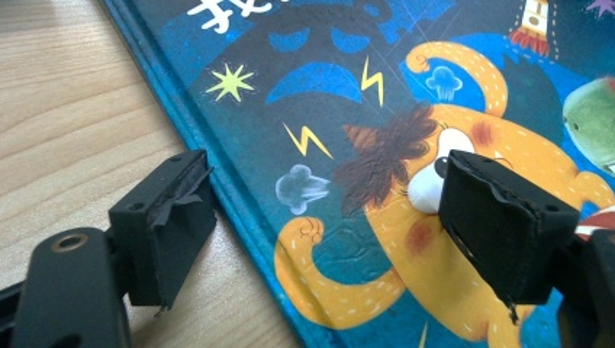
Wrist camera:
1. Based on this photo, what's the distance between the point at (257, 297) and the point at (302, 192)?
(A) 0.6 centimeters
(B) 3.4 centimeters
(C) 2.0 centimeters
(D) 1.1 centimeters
B
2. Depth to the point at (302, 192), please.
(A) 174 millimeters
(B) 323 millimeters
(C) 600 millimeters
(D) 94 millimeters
D
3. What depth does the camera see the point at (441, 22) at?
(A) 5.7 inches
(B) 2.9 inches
A
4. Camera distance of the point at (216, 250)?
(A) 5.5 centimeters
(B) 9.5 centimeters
B
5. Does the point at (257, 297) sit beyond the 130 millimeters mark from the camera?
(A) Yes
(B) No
B
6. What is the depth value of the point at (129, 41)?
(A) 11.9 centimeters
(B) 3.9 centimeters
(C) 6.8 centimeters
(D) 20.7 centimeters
A
